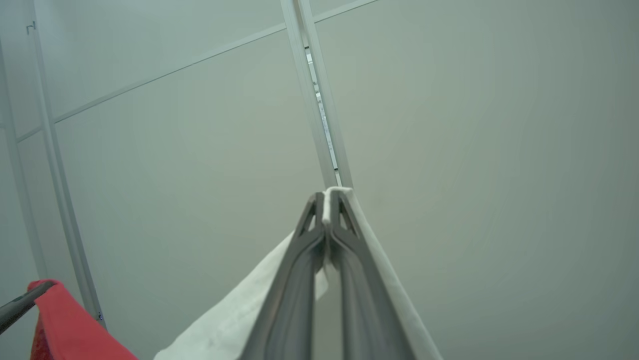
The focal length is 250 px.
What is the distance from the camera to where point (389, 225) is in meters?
0.581

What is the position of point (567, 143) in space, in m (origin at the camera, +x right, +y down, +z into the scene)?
(0.546, -0.077, 0.514)

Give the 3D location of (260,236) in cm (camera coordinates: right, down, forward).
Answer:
(-14.5, 14.5, 61.5)

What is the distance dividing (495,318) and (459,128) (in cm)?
46.7

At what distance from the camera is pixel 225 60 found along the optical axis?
0.576 metres

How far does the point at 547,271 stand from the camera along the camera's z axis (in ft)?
1.805

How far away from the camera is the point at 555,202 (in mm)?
533

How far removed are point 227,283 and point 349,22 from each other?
27.48 inches

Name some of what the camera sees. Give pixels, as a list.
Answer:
- white fabric [239, 320]

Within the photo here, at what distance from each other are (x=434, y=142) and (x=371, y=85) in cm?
19.1

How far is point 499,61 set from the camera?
0.518 metres

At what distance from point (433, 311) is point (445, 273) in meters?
0.104

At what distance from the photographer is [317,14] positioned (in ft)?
1.765

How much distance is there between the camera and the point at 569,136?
0.511m

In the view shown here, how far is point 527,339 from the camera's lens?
1.868 ft
